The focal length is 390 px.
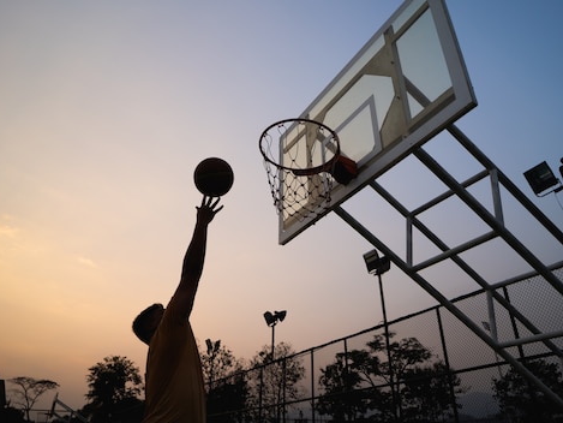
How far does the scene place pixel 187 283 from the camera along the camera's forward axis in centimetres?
220

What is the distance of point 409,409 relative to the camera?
32.8 feet

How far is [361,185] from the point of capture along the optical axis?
3901 mm

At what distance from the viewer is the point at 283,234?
15.7 ft

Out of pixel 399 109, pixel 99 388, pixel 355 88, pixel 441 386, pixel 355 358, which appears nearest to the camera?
pixel 399 109

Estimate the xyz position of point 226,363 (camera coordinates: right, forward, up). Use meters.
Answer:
(-5.99, 41.83, -16.38)

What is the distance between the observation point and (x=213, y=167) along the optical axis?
336 cm

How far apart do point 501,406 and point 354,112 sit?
731cm

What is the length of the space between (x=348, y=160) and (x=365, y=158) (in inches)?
6.9

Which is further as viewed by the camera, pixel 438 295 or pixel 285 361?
pixel 285 361

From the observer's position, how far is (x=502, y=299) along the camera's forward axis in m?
4.02

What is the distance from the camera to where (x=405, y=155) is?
3453 mm

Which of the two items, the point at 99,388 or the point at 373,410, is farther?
the point at 99,388

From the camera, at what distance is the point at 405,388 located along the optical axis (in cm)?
984

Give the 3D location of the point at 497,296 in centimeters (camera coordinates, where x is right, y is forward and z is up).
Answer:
(233, 430, -91)

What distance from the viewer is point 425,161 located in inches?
133

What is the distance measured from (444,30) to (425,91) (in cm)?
52

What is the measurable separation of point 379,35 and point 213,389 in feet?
62.8

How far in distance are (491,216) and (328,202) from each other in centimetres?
159

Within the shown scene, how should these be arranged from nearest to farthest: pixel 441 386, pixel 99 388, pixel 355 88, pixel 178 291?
pixel 178 291, pixel 355 88, pixel 441 386, pixel 99 388

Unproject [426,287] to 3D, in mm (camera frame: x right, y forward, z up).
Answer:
(1468, 4010, -773)

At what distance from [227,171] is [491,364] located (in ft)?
20.1

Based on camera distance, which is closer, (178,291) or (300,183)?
(178,291)
